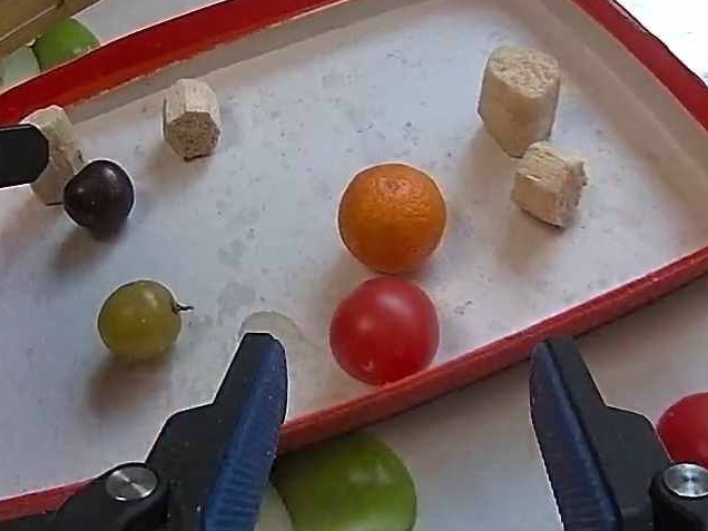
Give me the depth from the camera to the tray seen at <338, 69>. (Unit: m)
0.305 metres

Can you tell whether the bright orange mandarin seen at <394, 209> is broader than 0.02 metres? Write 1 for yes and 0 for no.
1

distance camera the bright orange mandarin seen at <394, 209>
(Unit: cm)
20.9 centimetres

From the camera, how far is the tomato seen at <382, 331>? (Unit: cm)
18.4 centimetres

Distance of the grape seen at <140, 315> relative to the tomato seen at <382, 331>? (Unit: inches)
3.1 inches

